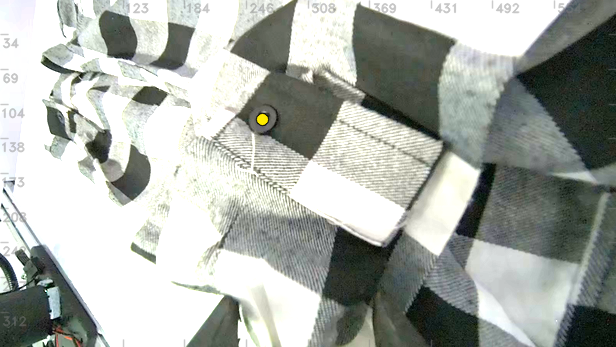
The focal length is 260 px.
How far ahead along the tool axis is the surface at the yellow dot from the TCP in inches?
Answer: 1.5 inches.
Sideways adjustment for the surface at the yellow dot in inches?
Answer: Left 0.6 inches.
